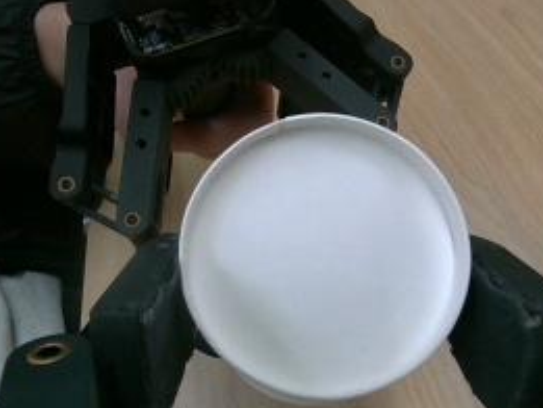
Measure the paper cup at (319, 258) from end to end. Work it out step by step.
Actual size ≈ 5.4 cm
Endpoints: (197, 320), (452, 192)
Size in pixels = sqrt((452 - 197)^2 + (320 - 192)^2) = 285 px
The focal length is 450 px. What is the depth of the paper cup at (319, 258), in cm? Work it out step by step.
Distance from the camera = focal length * actual size / size in pixels = 450 * 5.4 / 285 = 8.5 cm
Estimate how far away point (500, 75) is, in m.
0.30
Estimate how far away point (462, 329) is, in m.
0.09
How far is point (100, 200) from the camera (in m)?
0.15
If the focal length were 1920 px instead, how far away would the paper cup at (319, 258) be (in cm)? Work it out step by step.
Distance from the camera = focal length * actual size / size in pixels = 1920 * 5.4 / 285 = 36.4 cm
